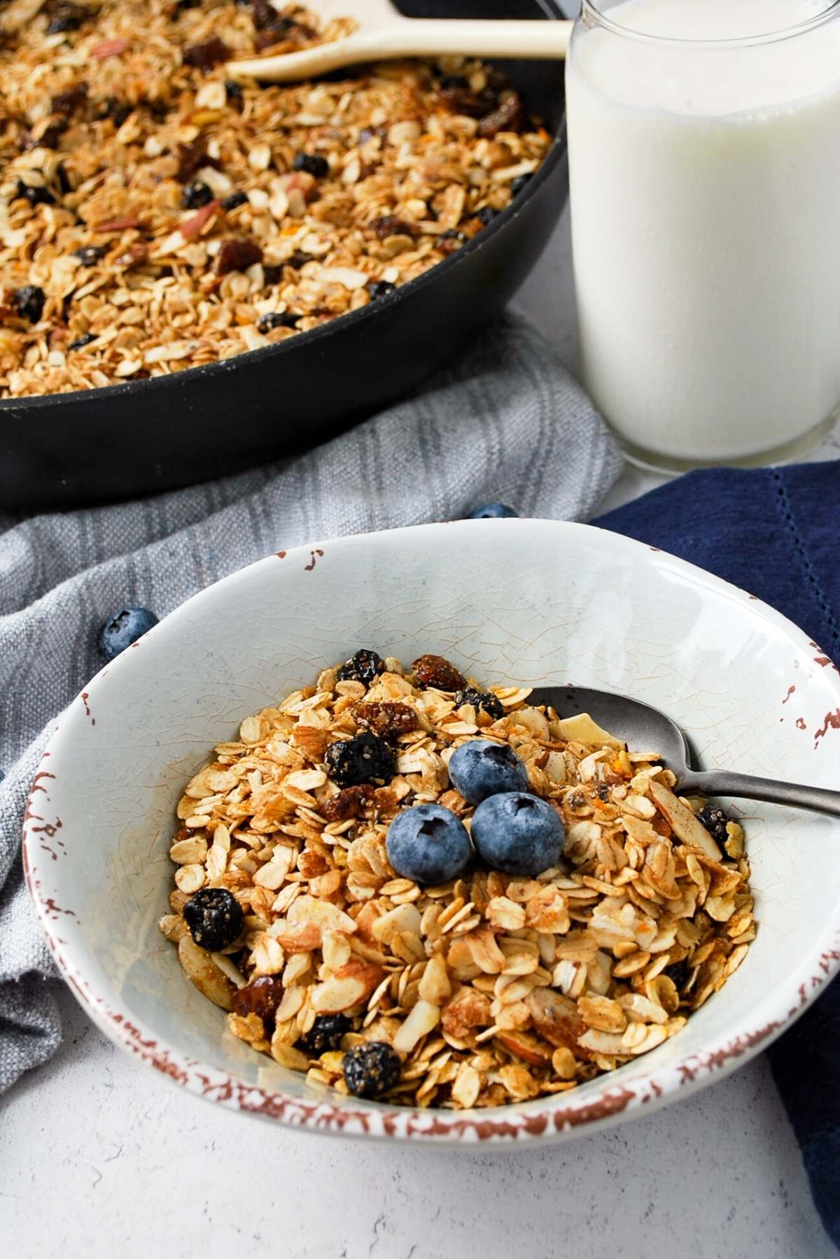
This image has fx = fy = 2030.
* **est. distance the fresh blueberry located at (518, 834) to the sliced almond located at (683, 820) (m):** 0.03
